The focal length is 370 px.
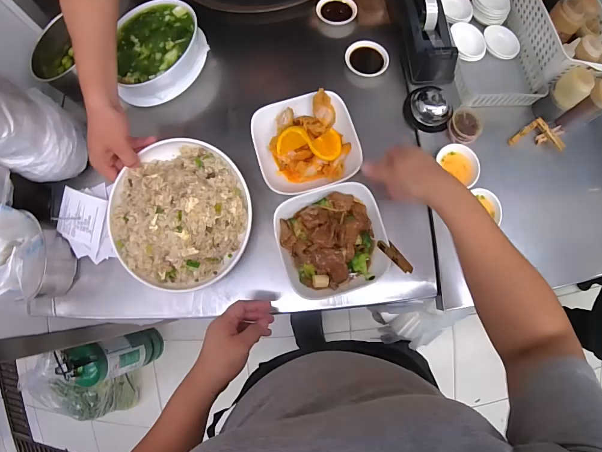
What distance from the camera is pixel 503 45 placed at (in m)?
0.55

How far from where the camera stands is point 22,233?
1.571ft

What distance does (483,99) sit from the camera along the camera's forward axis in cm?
53.5

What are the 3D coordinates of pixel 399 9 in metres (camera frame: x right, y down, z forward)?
(0.167, -0.372, 0.539)

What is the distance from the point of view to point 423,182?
0.41 meters

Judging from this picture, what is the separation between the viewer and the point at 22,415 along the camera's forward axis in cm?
134.0

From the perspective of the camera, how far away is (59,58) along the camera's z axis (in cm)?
61.1

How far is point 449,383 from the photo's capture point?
1.30 m

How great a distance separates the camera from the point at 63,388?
85.0cm

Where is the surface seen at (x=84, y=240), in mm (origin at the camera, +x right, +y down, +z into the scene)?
(-353, 25, 529)

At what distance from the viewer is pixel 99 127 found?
0.45m

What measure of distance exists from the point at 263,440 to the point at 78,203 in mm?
479

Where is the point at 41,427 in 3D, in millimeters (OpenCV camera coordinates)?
(-1321, 1021, 1312)

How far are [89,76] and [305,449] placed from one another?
1.705 feet

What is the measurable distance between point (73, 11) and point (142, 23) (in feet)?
0.52

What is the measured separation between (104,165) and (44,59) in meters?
0.37

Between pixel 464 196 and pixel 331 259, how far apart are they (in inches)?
7.75

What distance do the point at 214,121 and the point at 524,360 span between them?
22.42 inches
